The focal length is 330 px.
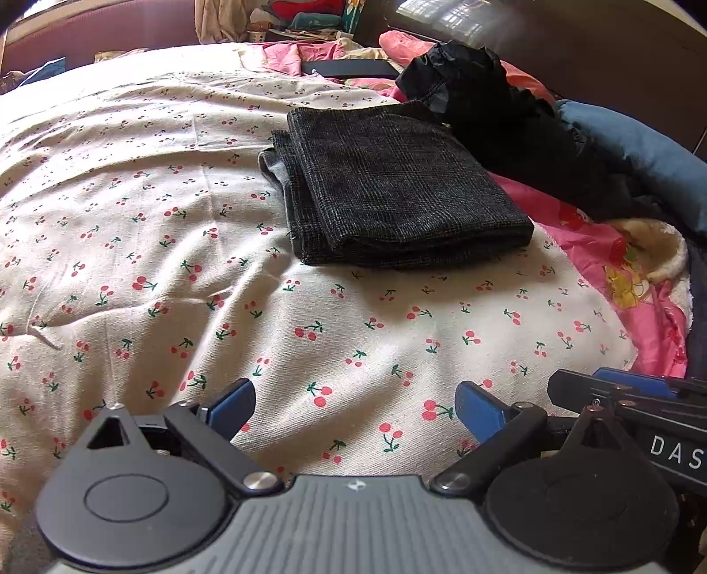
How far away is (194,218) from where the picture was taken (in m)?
0.245

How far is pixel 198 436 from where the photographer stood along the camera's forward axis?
0.241ft

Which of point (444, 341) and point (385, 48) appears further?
point (385, 48)

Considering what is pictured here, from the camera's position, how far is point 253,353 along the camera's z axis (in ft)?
0.631

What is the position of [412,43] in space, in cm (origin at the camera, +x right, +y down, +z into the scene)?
(12.1, -54.7, 51.7)

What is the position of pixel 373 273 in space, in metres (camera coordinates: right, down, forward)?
(0.015, -0.027, 0.267)

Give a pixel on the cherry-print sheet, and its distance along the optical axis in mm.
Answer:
(132, 247), 209 mm

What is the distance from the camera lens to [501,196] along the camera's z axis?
0.302 meters

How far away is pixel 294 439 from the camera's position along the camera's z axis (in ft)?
0.534

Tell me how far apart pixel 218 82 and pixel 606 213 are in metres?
0.678

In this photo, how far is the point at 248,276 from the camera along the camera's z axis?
0.214 metres

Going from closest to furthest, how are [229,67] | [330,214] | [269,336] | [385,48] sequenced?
[269,336]
[330,214]
[229,67]
[385,48]

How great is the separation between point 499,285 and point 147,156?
1.238ft

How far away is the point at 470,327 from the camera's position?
233 mm

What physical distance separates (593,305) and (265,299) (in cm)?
28.9

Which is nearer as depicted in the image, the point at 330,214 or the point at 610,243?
the point at 330,214

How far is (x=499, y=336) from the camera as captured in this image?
8.82 inches

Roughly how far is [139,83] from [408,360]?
27.57 inches
